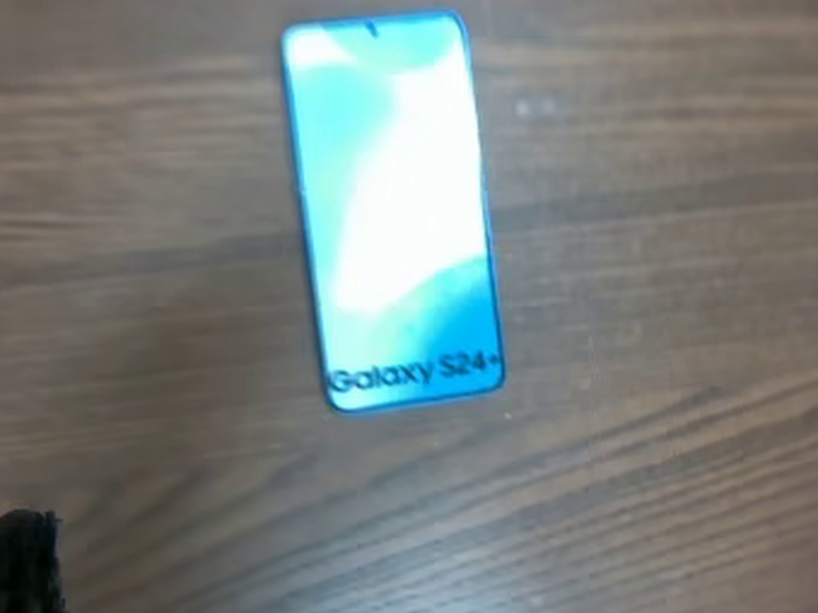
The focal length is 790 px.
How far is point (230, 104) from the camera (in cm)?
31.7
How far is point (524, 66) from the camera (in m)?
0.334
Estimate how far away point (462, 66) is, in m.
0.325
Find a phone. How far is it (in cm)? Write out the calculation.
Location: (377, 71)
Opposite edges: (371, 17), (419, 402)
Span in pixels = √((419 - 371)² + (402 - 17)²) = 388 px
Actual span ≈ 15.9 cm
Distance = focal length × actual span / span in pixels = 790 × 15.9 / 388 = 32.4 cm
